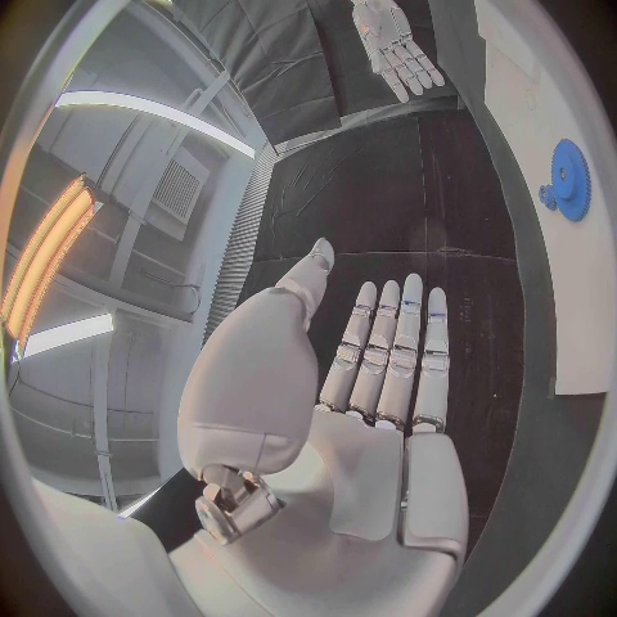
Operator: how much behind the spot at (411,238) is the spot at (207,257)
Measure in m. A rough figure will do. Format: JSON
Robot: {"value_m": 0.89}
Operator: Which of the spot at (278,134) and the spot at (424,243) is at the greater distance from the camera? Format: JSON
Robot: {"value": "spot at (278,134)"}
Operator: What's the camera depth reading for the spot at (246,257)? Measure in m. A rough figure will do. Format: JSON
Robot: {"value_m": 1.19}
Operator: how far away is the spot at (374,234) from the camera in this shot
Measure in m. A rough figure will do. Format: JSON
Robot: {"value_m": 0.69}
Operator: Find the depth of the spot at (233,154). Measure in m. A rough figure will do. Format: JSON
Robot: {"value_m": 1.81}
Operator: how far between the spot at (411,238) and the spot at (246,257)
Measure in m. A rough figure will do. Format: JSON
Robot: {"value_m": 1.05}
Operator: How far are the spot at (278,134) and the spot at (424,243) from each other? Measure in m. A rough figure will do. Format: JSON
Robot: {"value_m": 1.21}
